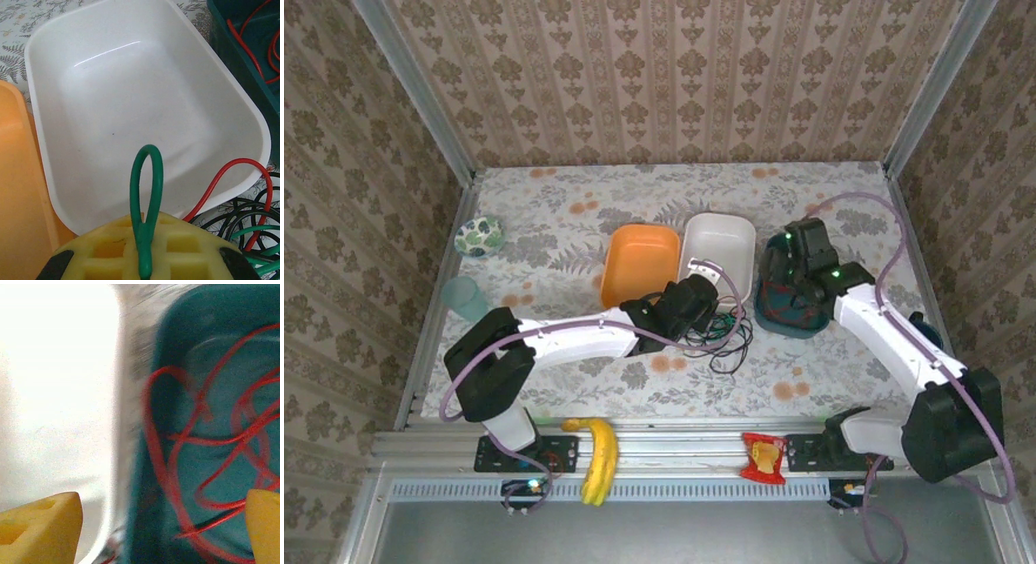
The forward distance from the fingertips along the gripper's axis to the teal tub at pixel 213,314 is 16 cm.
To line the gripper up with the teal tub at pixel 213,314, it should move 4 cm to the right and 4 cm up.
